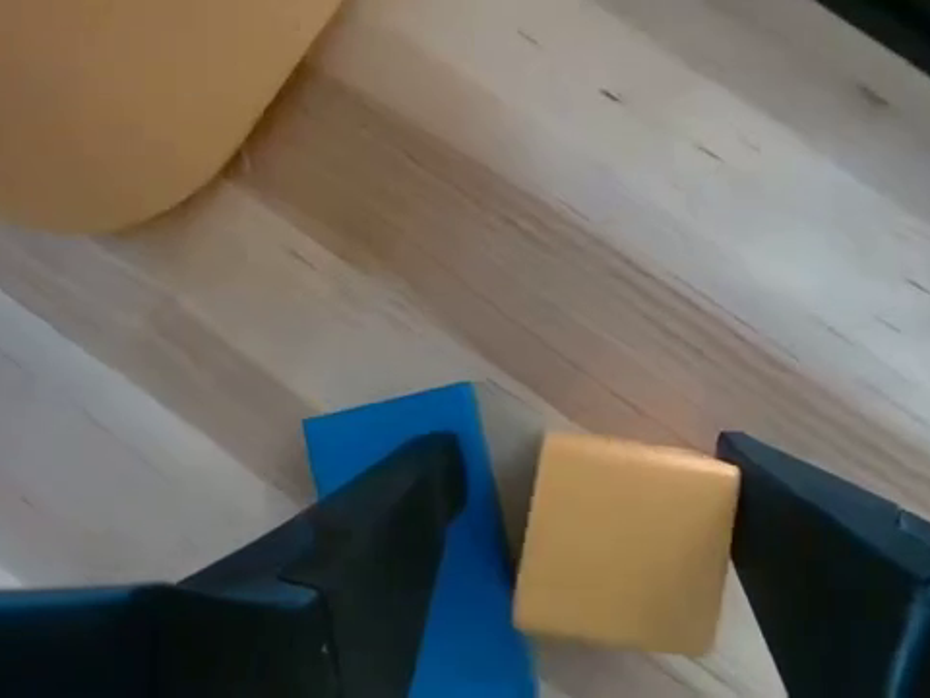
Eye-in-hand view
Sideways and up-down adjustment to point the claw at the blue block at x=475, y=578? left by 2.0 centimetres; down by 1.8 centimetres
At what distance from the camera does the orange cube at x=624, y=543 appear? 9.1 centimetres
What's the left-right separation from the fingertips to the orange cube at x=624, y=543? right by 0.3 centimetres
